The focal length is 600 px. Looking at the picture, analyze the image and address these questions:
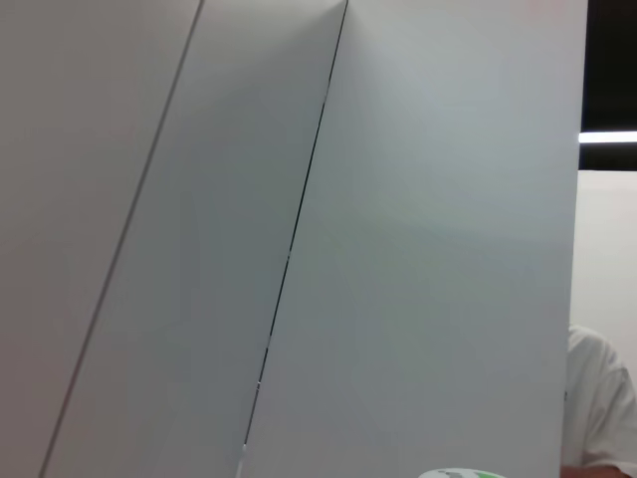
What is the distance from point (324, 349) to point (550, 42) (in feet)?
1.889

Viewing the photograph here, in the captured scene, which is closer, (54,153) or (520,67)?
(54,153)

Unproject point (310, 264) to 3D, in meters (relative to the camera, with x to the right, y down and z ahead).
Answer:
(-0.003, 0.034, 0.903)

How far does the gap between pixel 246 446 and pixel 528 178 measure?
1.757 feet

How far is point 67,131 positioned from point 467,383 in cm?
55.5

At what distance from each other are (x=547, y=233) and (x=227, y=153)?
0.437 meters

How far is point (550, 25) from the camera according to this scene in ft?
3.090

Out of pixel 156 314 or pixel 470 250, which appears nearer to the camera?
pixel 156 314

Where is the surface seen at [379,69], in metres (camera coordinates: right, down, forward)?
(0.113, -0.287, 1.014)

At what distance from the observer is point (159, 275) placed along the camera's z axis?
1.923 feet

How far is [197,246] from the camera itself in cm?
65.1

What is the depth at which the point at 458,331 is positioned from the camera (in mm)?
796

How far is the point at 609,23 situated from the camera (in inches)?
110.22

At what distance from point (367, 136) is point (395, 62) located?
145mm

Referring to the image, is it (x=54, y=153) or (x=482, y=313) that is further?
(x=482, y=313)

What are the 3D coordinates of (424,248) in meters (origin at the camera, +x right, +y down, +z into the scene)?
(0.159, 0.010, 0.858)

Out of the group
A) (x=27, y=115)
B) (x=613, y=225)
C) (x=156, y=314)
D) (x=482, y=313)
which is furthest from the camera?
(x=613, y=225)

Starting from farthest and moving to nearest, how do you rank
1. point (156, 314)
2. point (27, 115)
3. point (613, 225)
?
point (613, 225) → point (156, 314) → point (27, 115)

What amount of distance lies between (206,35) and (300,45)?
285 mm

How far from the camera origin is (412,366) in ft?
2.610

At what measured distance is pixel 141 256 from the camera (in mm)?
556

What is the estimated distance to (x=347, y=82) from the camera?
102.3cm

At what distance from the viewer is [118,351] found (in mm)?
537
